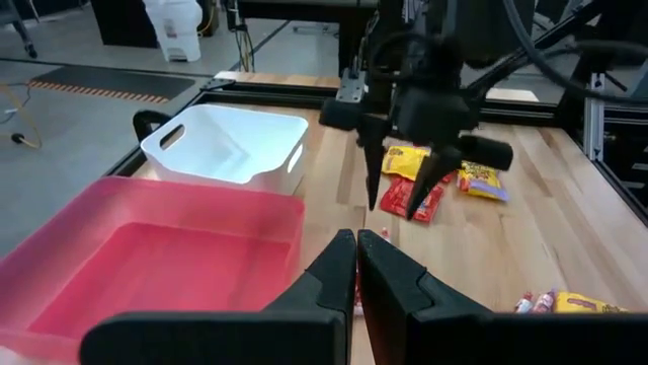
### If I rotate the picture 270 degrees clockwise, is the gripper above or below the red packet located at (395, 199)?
Below.

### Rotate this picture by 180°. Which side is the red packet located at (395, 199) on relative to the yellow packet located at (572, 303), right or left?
Right.

